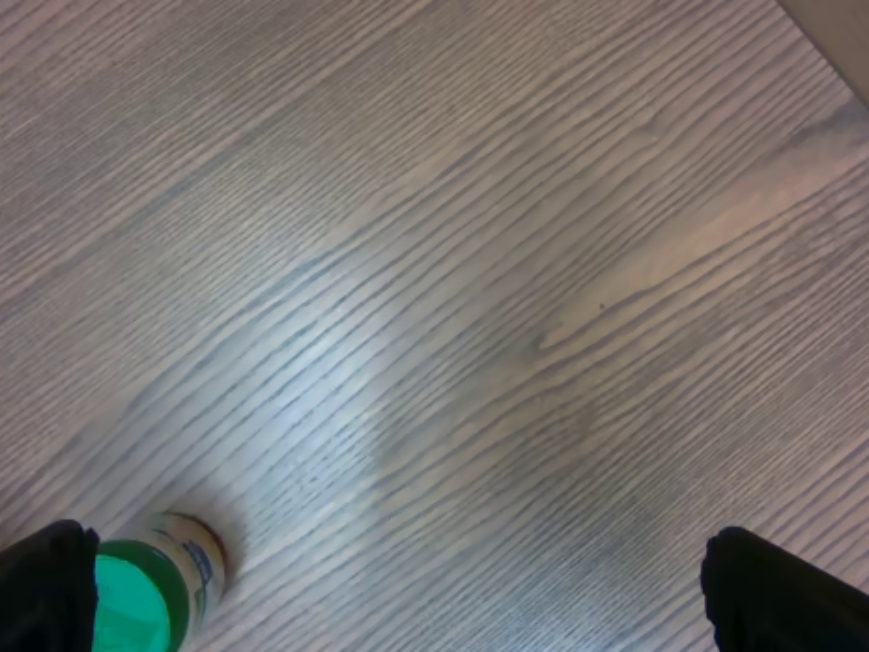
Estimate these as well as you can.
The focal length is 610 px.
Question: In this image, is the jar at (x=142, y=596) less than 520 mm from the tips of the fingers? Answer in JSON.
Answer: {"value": true}

